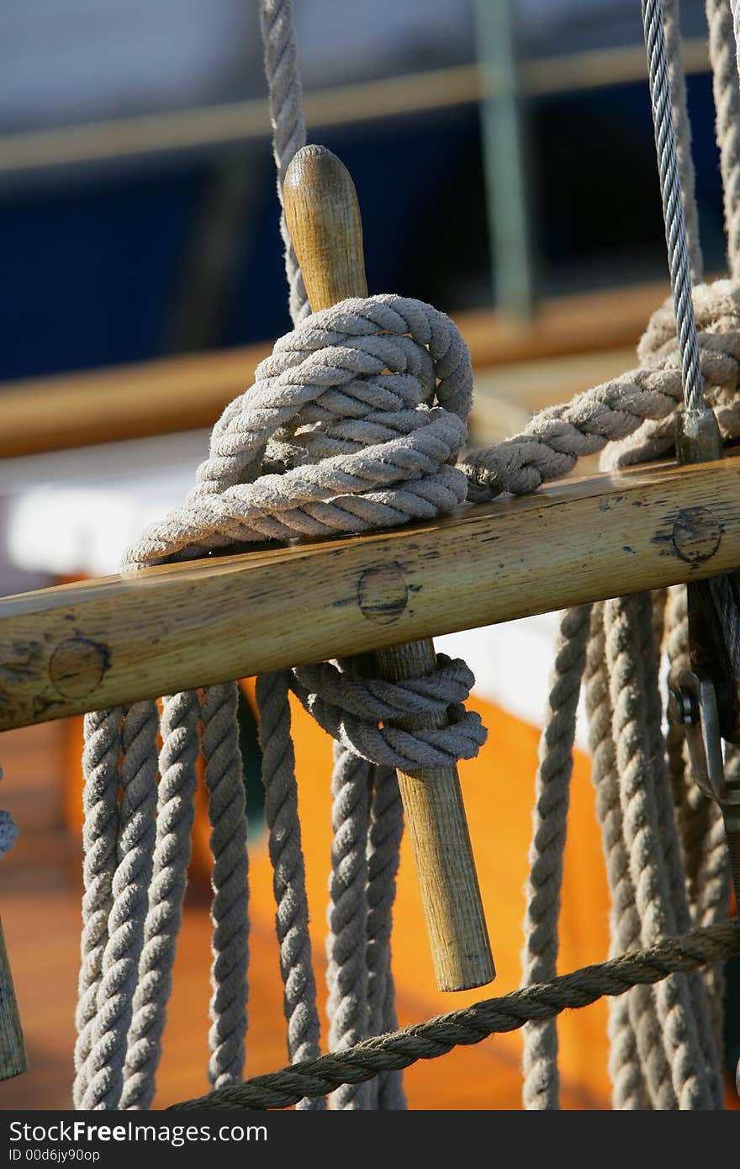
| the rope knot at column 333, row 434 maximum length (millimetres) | 178 |
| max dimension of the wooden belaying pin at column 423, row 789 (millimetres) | 393 |
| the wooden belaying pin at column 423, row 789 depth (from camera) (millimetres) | 975 |
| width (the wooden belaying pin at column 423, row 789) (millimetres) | 25 |
